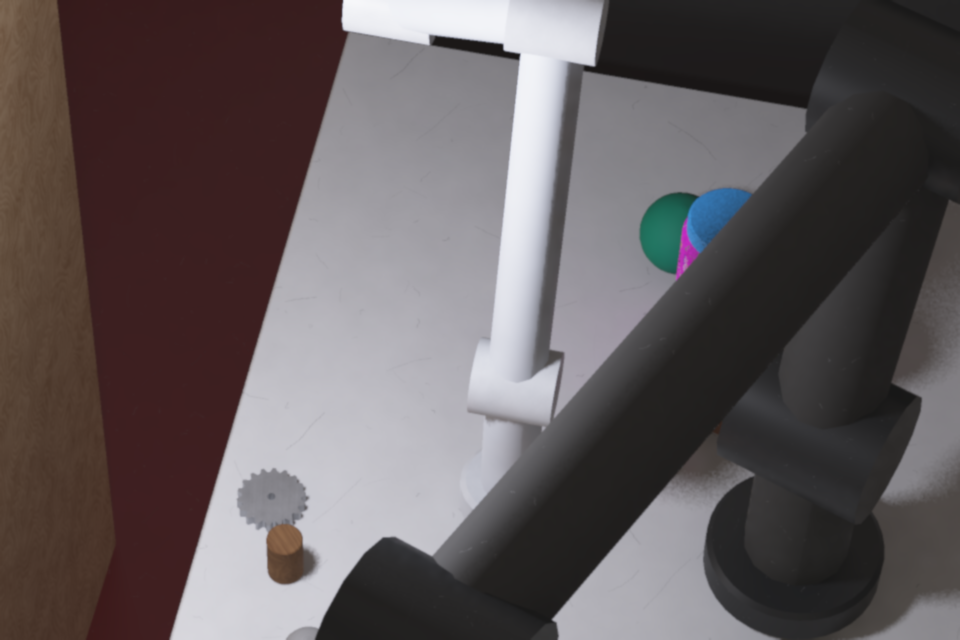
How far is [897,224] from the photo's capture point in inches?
84.59

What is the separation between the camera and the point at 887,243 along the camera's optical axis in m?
2.160

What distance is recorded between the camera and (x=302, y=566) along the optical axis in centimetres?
245.4

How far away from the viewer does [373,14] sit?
225.8 cm

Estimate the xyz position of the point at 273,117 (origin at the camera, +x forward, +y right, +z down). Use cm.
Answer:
(392.2, -24.8, -24.3)

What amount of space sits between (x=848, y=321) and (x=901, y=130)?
186 millimetres

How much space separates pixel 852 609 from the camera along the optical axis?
2.429 m

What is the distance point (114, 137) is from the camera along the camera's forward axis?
389.5 centimetres

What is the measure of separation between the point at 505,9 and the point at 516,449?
0.383 metres

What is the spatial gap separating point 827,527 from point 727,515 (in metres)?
0.116

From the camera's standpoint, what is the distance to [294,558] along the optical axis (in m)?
2.431

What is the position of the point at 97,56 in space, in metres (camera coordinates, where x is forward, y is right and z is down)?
(3.970, -0.465, -0.320)

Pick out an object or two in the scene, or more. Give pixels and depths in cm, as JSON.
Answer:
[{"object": "cylinder", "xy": [285, 554], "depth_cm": 242.3}]

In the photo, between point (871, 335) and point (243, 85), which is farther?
point (243, 85)

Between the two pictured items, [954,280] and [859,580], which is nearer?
[859,580]

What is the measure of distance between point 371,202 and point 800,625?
52.6 centimetres

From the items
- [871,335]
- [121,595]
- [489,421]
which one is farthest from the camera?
[121,595]

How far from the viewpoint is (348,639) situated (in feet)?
6.153
